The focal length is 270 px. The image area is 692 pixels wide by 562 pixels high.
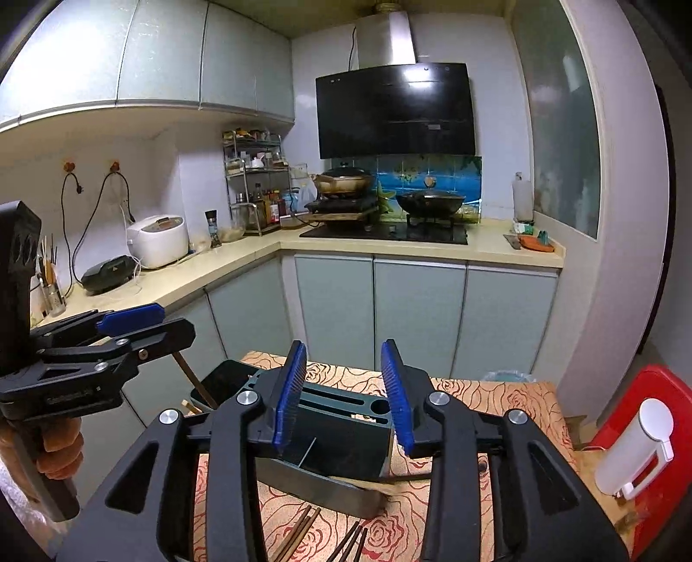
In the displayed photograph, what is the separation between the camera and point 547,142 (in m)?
0.797

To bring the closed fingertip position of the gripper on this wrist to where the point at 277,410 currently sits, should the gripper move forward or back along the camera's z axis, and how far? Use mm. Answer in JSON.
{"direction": "back", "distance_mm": 53}

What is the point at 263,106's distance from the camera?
3.909ft

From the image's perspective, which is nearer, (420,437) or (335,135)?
(420,437)

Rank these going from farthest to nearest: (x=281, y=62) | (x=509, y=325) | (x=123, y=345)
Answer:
1. (x=281, y=62)
2. (x=509, y=325)
3. (x=123, y=345)

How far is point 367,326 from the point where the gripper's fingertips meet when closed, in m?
1.061

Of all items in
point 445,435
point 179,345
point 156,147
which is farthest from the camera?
point 156,147

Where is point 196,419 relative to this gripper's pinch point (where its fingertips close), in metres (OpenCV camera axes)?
(-0.050, 0.009, -0.059)

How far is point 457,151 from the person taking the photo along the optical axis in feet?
3.679

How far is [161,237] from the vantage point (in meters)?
0.885

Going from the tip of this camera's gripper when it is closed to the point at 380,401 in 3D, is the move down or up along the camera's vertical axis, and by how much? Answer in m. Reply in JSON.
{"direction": "down", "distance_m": 0.073}

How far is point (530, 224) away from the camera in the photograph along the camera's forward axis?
109.6 centimetres

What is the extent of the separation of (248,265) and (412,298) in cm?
66.8

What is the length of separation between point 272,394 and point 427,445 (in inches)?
2.09

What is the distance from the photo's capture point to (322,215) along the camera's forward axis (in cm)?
118.1

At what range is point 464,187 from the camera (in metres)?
1.273

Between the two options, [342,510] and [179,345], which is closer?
[179,345]

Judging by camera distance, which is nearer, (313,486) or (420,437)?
(420,437)

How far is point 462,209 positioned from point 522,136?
22.37 inches

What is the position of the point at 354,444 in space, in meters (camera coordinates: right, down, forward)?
(0.010, 0.156, 0.224)

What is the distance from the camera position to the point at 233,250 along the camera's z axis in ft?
3.571

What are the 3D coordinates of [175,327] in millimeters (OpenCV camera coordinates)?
(-98, 26, 132)

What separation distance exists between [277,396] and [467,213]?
1.483 meters

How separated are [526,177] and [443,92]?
62.4 centimetres

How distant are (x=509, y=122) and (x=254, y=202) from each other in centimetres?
145.3

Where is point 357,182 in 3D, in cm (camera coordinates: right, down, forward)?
(6.6, -46.9, 117.5)

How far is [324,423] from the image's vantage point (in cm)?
22.5
